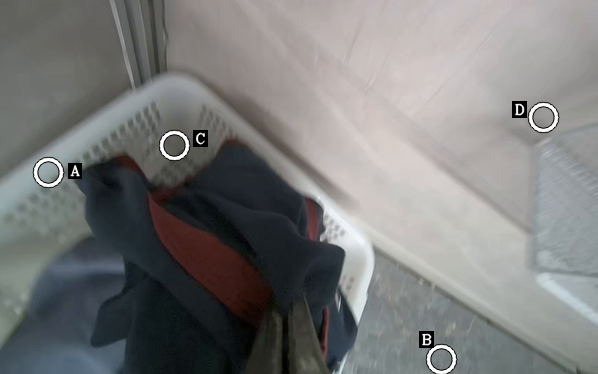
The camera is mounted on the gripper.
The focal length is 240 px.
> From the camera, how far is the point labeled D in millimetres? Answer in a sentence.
The point labeled D is at a depth of 199 mm.
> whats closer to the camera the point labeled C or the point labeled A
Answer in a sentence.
For the point labeled C versus the point labeled A, closer to the camera is the point labeled A.
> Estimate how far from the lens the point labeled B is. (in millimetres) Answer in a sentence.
The image puts the point labeled B at a depth of 474 mm.
